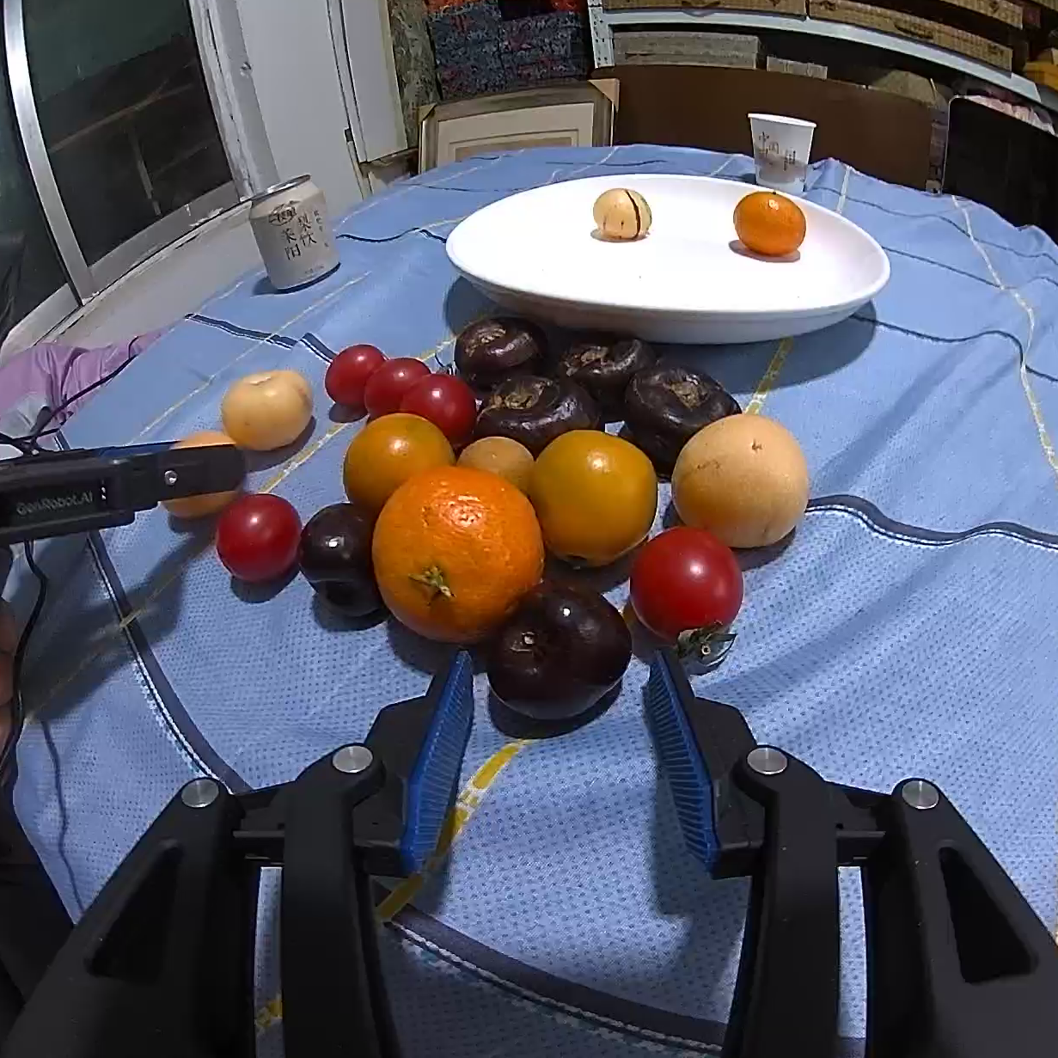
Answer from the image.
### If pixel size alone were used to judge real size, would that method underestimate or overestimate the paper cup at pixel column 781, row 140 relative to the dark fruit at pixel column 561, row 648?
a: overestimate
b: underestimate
b

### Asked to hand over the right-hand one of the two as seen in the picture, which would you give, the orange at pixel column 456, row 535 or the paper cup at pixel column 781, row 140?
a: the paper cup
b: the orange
a

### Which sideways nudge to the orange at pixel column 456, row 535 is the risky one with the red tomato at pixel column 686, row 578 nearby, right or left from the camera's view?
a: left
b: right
b

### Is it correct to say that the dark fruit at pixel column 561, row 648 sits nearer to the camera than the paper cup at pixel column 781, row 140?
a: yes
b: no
a

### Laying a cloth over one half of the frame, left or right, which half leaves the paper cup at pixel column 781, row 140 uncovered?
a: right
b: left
b

